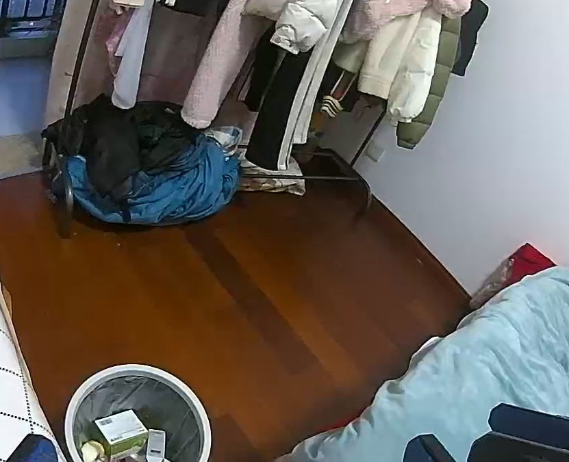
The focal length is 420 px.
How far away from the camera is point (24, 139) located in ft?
4.864

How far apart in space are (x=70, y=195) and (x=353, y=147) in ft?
4.718

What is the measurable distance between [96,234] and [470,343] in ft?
3.626

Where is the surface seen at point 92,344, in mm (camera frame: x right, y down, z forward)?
(-485, 278, 957)

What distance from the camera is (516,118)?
5.315 ft

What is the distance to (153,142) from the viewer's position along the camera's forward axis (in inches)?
47.68

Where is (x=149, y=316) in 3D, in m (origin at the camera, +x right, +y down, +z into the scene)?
(-0.373, 0.232, 1.104)

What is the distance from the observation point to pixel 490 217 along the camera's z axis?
1.783m

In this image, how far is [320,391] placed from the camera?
116.8cm

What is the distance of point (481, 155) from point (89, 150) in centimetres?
159.6

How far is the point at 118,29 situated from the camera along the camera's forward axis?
40.61 inches

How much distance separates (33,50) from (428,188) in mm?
2464

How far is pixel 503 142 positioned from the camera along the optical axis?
1681 mm

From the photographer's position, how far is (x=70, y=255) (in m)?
1.138

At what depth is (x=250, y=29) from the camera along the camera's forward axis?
1142 millimetres

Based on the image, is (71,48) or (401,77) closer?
(71,48)

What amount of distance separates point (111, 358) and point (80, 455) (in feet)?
1.384

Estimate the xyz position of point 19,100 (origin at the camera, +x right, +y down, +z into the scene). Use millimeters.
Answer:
(-1263, -719, 1723)

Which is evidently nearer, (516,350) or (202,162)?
(516,350)

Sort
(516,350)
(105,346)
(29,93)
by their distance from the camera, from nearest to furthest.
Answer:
(516,350) → (105,346) → (29,93)

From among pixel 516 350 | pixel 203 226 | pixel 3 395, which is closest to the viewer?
pixel 3 395

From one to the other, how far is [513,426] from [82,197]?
1238 millimetres

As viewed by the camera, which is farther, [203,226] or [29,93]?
[29,93]
